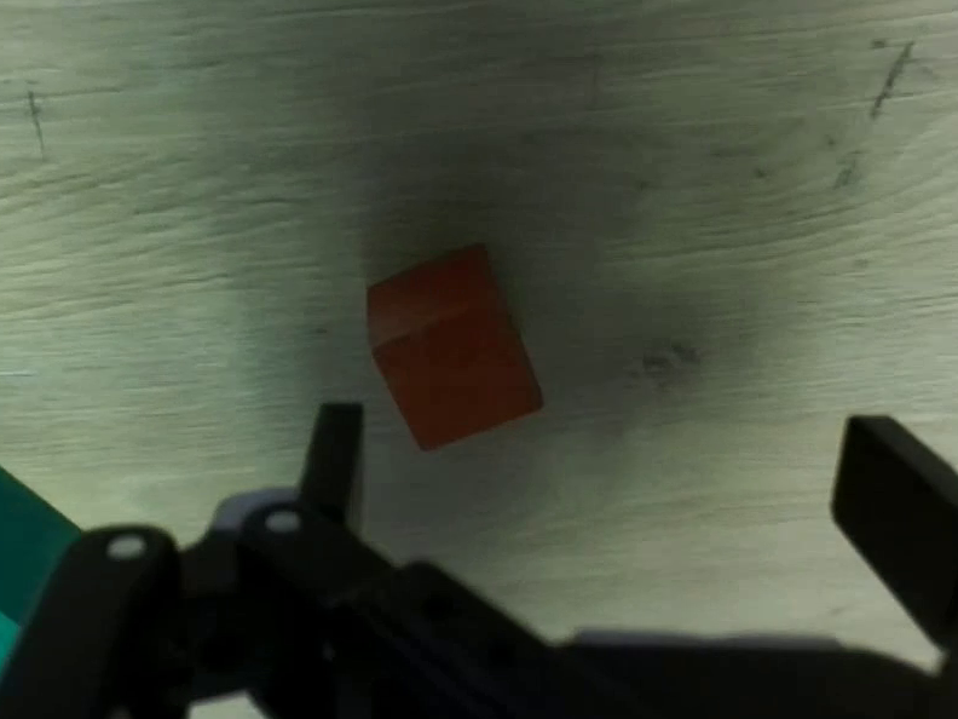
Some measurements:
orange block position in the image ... (460, 362)
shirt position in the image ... No shirt in view
